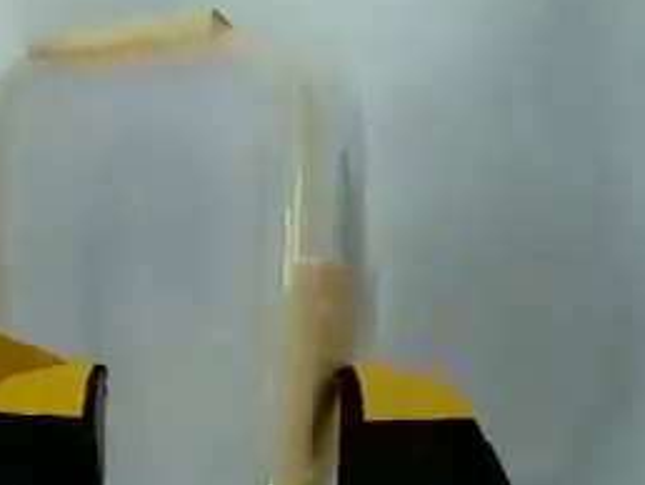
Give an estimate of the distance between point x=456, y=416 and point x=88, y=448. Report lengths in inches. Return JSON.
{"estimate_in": 2.6}
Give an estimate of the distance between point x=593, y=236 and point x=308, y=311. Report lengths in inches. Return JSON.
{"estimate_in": 4.4}
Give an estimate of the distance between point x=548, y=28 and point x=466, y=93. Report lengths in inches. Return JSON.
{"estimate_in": 1.6}
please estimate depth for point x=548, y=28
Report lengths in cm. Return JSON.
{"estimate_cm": 17.3}
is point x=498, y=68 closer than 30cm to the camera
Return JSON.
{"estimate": true}
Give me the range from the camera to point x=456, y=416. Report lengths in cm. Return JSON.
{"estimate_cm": 9.9}
